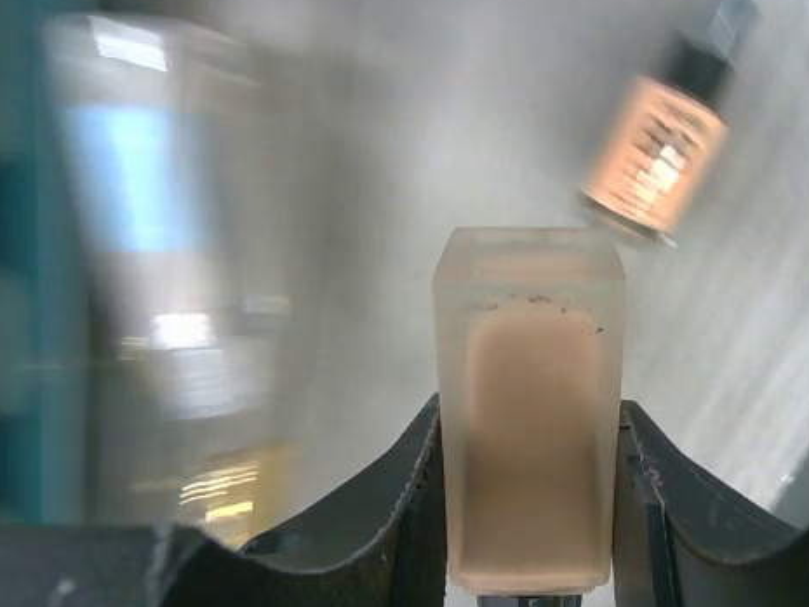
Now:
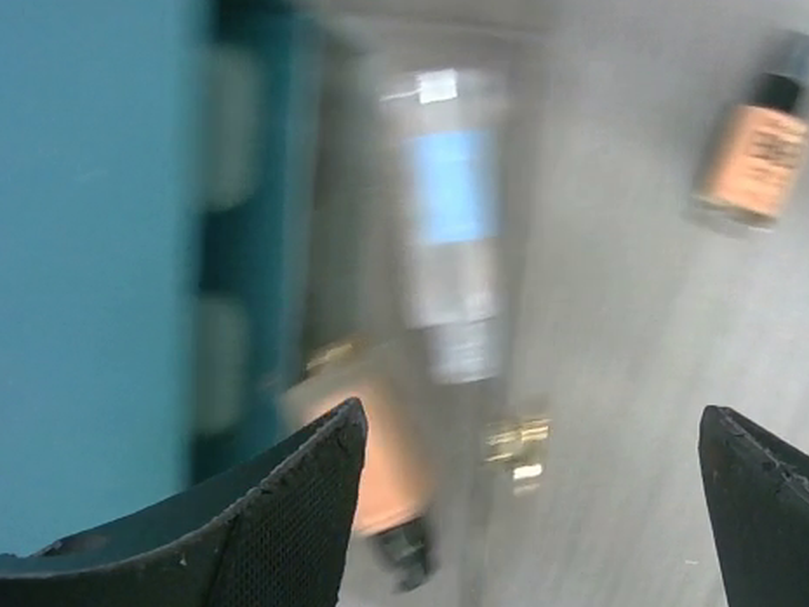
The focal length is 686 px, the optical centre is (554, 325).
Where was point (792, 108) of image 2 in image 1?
[698, 89]
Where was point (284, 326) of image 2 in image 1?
[49, 311]
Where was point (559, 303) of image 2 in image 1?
[421, 305]
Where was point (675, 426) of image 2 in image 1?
hidden
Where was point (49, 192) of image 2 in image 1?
out of view
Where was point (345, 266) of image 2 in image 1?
hidden
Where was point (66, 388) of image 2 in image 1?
out of view
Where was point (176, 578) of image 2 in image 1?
on the gripper
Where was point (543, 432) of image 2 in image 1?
hidden
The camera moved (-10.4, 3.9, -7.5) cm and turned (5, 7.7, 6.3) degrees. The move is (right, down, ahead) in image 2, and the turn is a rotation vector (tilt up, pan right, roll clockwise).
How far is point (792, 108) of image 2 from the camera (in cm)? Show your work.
Same point in image 1: (698, 89)
Lens distortion: small
With the camera's turn undone = (698, 89) rotated by (-5, -7.7, -6.3) degrees = (579, 149)
Disparity in x = 579 - 792 = -213 px
Pixels from centre = 579 - 554 = 25 px
Depth = (focal length × move right - pixels from centre × move ahead) / disparity = (686 × (-10.4) - 25 × (-7.5)) / (-213) = (-7134.4 - (-187.5)) / (-213) = -6946.9 / (-213) = 32.6 cm
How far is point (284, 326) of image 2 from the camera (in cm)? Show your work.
Same point in image 1: (49, 311)
Lens distortion: too large to triangulate
Depth by eye ≈ 30.5 cm
